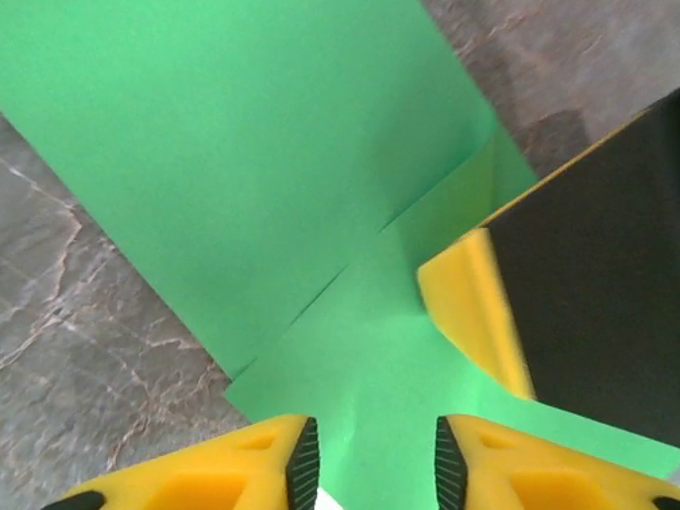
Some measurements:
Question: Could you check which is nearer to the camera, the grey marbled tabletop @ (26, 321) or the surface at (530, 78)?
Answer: grey marbled tabletop @ (26, 321)

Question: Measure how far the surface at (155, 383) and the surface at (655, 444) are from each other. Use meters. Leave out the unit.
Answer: 0.145

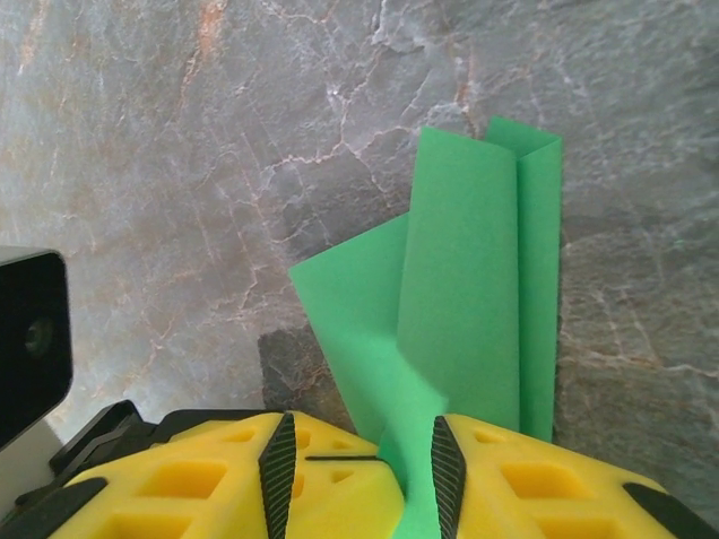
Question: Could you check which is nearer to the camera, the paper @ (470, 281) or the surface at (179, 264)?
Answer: paper @ (470, 281)

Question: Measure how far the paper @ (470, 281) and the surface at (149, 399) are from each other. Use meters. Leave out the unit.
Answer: 0.217

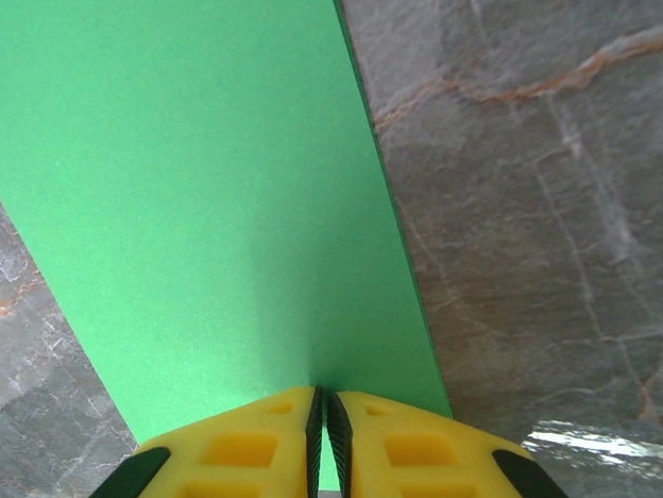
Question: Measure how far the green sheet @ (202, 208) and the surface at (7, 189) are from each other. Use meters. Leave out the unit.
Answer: 0.056

